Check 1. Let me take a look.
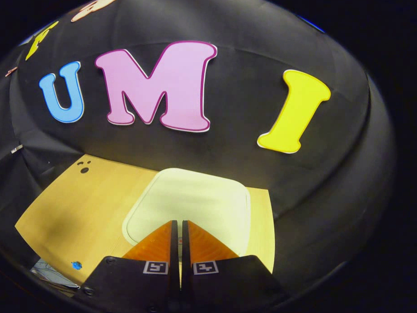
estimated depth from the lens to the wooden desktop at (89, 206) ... 41 cm
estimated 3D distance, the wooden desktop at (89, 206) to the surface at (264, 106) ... 74 cm
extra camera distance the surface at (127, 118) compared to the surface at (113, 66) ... 14 cm
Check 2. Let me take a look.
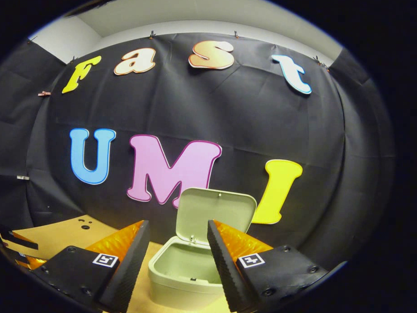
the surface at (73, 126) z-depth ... 48 cm
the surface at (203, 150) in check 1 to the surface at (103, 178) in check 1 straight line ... 51 cm
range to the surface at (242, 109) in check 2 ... 48 cm
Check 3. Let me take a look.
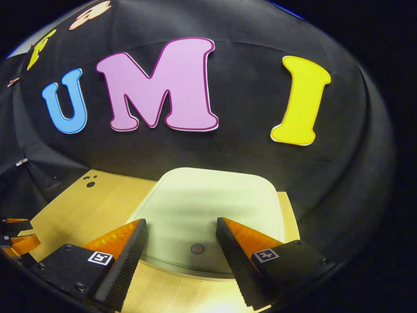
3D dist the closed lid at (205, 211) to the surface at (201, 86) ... 30 cm
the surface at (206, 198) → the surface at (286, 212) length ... 44 cm
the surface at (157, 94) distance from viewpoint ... 33 cm
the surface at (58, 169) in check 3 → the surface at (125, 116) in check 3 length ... 72 cm
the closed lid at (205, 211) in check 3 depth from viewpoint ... 19 cm
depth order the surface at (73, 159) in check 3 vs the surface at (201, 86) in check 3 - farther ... The surface at (73, 159) in check 3
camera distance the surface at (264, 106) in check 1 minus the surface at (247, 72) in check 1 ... 6 cm
